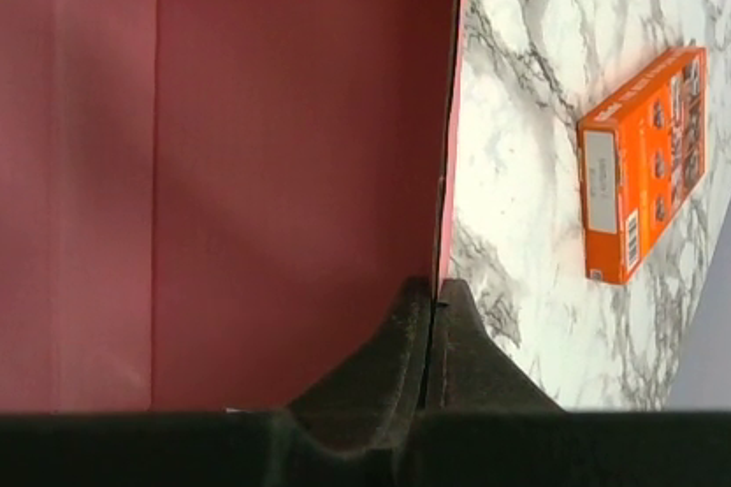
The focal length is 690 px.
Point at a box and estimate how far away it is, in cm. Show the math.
Pixel: (642, 143)
Edge pixels: (642, 71), (642, 261)
Apparent size = 261 - 71 = 190 px
Actual size ≈ 11.9 cm
Distance from the camera = focal length × actual size / apparent size = 690 × 11.9 / 190 = 43.2 cm
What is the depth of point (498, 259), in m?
0.320
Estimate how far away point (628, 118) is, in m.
0.374
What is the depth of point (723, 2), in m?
0.613
